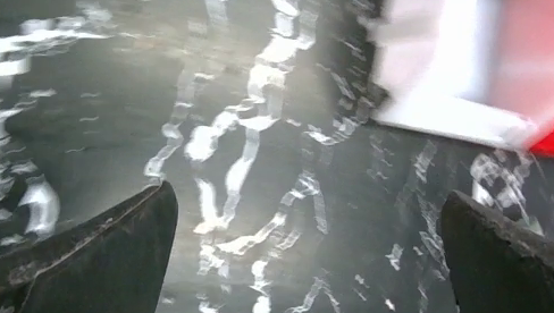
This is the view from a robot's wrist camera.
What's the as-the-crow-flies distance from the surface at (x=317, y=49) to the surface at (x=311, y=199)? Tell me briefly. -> Around 3.7 in, point to point.
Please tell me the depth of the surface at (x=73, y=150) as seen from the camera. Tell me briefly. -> It's roughly 10.2 in from the lens.
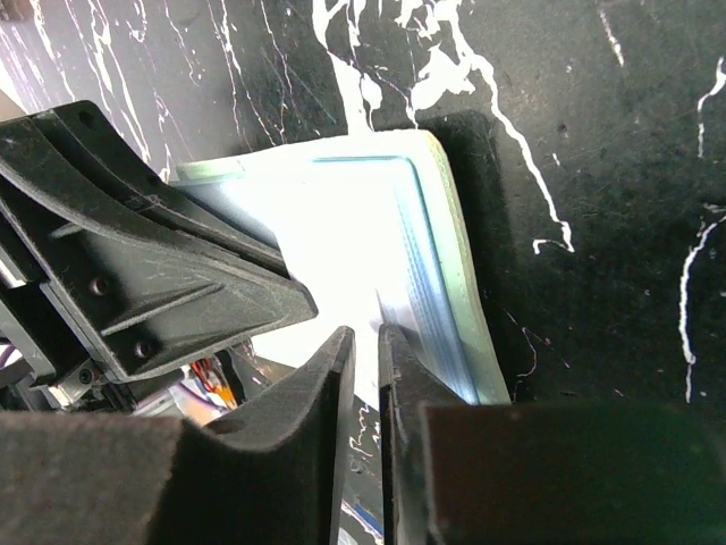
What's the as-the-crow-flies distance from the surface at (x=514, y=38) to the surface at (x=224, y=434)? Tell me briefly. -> Around 3.3 in, point to point.
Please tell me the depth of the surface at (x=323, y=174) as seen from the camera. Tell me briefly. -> It's roughly 5.7 in from the lens.
